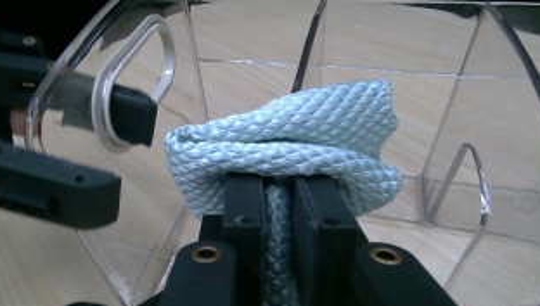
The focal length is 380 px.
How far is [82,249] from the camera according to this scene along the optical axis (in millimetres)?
240

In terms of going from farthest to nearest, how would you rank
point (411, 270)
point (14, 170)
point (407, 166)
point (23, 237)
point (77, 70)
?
point (407, 166) → point (23, 237) → point (77, 70) → point (14, 170) → point (411, 270)

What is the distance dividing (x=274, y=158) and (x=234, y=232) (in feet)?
0.063

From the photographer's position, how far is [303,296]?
7.9 cm

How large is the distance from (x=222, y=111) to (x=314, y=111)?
269mm

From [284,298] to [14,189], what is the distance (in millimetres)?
91

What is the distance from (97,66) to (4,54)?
4.0 cm

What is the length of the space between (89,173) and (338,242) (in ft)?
0.278

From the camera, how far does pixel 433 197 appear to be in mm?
265

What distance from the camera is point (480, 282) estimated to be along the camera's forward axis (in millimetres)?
221

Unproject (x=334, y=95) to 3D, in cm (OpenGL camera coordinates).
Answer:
(1.5, 1.3, -8.9)

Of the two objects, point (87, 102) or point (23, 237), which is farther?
point (23, 237)

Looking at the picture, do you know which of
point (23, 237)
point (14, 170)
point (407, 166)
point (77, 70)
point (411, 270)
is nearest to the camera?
point (411, 270)

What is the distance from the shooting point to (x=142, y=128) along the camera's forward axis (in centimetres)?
16.3

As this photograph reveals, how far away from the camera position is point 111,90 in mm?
154

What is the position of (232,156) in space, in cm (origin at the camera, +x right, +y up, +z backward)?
(-0.8, -0.1, -7.8)

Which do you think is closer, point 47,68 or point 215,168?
point 215,168

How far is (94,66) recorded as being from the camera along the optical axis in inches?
5.98

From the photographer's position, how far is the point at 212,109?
1.146 ft

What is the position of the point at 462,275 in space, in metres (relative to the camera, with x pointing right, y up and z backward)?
(0.111, -0.071, -0.225)

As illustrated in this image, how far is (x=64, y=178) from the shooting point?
0.366 ft

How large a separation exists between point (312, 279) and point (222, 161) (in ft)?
0.097

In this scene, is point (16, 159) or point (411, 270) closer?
point (411, 270)
